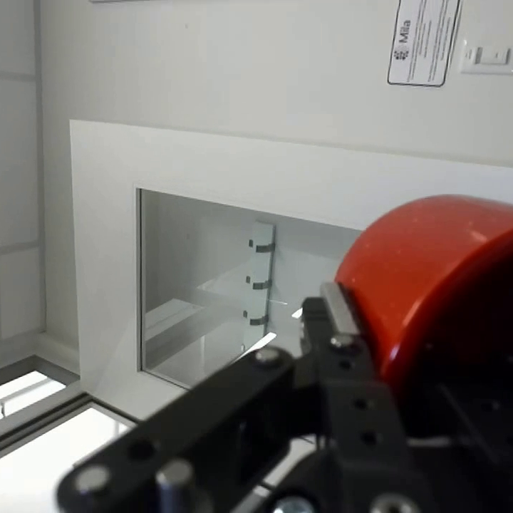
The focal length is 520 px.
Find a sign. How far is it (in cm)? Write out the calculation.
Position in the image: (422, 43)
Edge pixels: (393, 37), (454, 46)
Size in the image = sqrt((454 - 393)**2 + (46 - 37)**2) = 62 px
Physical size ~ 15.3 cm
Distance = focal length * physical size / size in the image = 520 * 15.3 / 62 = 128.3 cm
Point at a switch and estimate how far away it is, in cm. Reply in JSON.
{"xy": [492, 57], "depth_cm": 122.5}
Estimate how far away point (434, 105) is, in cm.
131.4
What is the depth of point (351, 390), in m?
0.10
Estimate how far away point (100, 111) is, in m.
1.98
